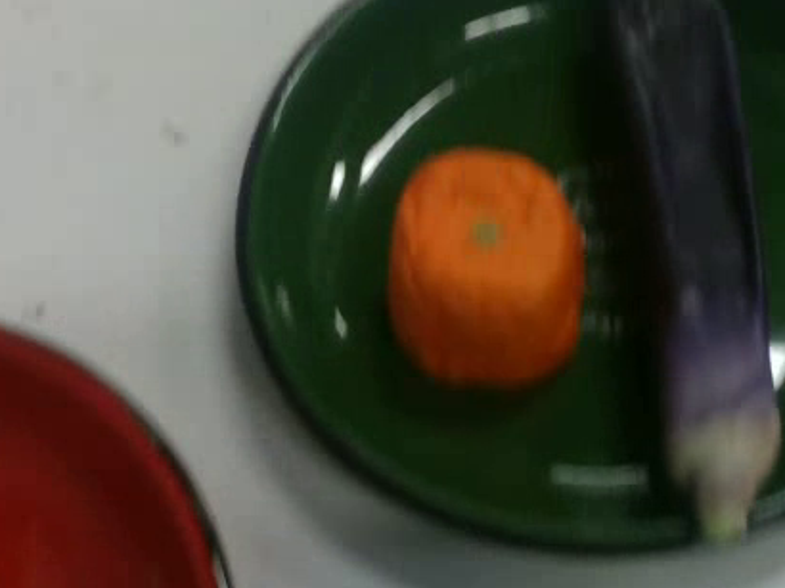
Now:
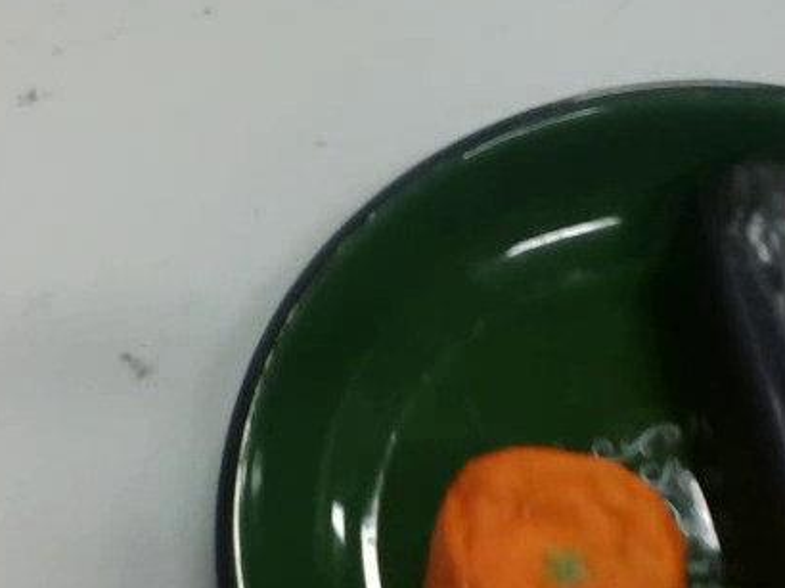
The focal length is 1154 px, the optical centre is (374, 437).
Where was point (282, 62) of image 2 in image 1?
out of view
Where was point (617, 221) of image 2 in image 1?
[547, 10]
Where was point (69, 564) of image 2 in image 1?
[123, 270]
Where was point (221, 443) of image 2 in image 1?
[238, 185]
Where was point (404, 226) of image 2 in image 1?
[382, 12]
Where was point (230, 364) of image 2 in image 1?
[246, 128]
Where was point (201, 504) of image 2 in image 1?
[223, 229]
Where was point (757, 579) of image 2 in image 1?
[637, 269]
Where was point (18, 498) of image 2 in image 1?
[83, 225]
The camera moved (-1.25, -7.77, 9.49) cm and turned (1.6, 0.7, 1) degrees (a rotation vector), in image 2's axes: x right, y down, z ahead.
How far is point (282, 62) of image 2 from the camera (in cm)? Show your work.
Same point in image 1: out of view, so can't triangulate
Depth ≈ 35.8 cm
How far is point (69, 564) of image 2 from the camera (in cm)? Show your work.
Same point in image 1: (123, 270)
Lens distortion: small
Without the rotation = (123, 270) rotated by (-1.6, -0.7, -1) degrees = (107, 307)
Disparity in y = 307 - 564 = -257 px
Pixels from centre = 307 - 437 = -130 px
Depth = (focal length * move down - pixels from centre * move ahead) / disparity = (1154 * (-7.77) - (-130) * 9.49) / (-257) = (-8966.58 - (-1233.7)) / (-257) = -7732.88 / (-257) = 30.1 cm
